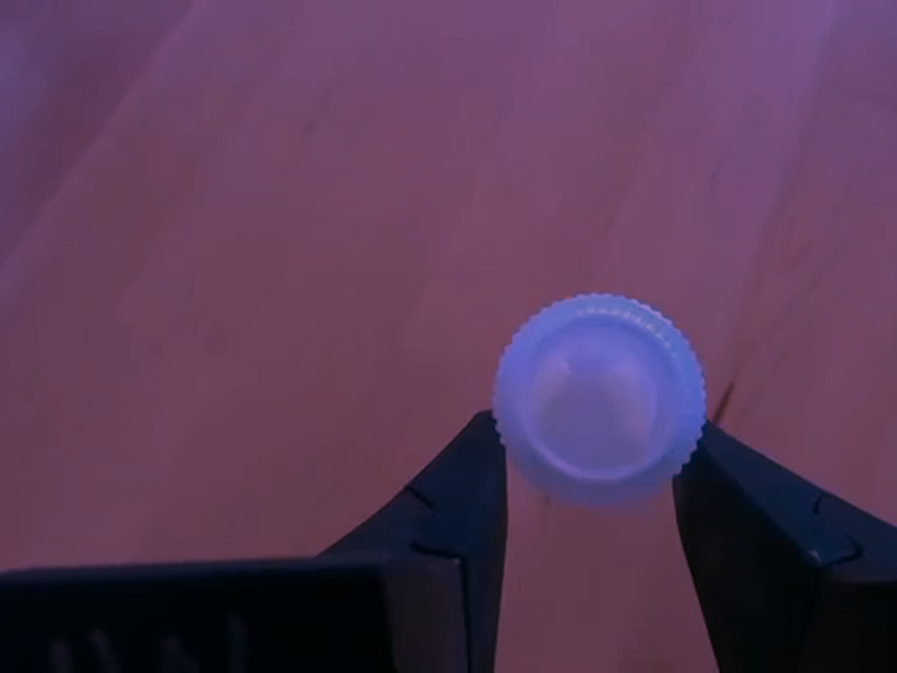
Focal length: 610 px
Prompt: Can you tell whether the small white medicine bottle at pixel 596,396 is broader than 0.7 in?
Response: yes

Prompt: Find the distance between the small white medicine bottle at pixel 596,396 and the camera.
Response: The depth is 3.2 in.

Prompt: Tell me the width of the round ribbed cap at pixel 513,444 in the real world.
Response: Around 1.1 in across.

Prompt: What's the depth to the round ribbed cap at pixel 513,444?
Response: Close to 3.3 in.

